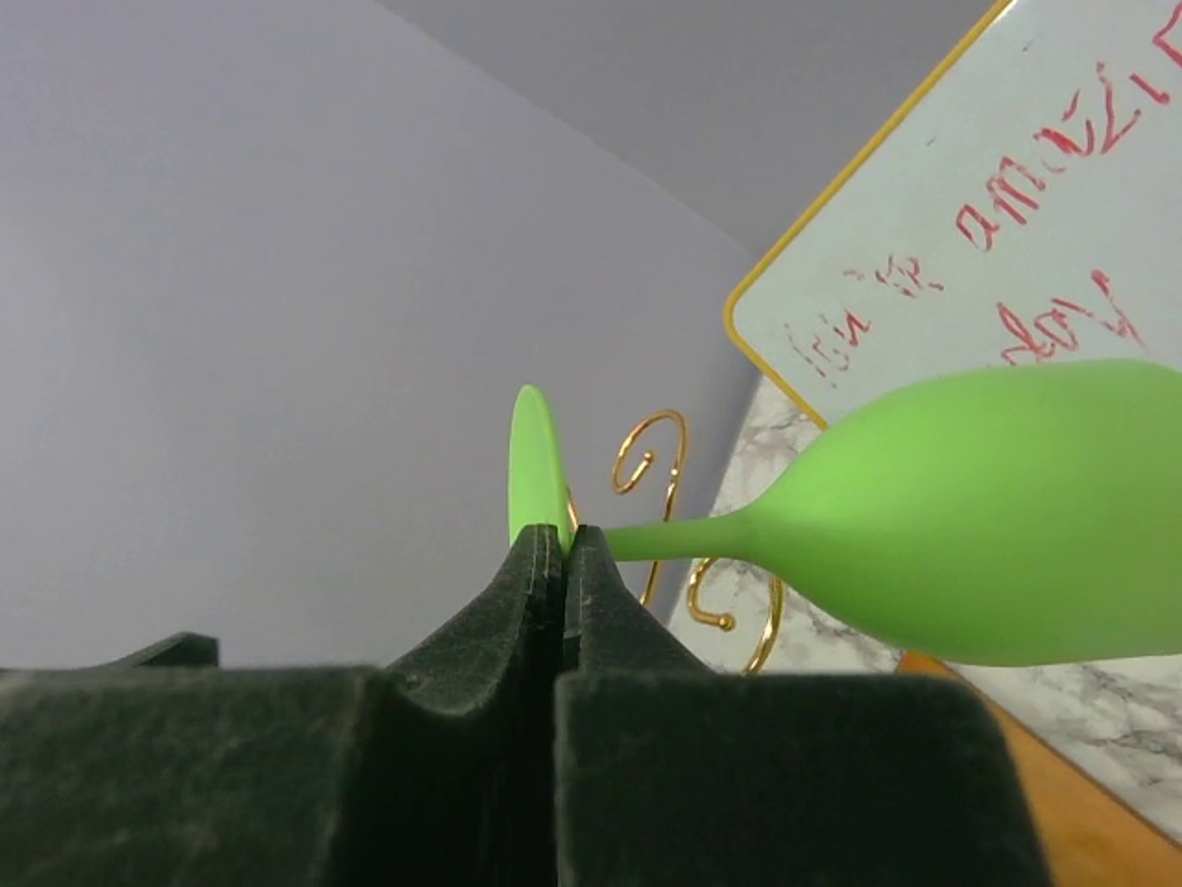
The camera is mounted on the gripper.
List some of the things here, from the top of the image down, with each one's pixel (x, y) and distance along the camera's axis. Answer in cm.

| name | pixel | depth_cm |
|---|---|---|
| whiteboard | [1024, 204] | 42.0 |
| orange board | [1090, 838] | 39.7 |

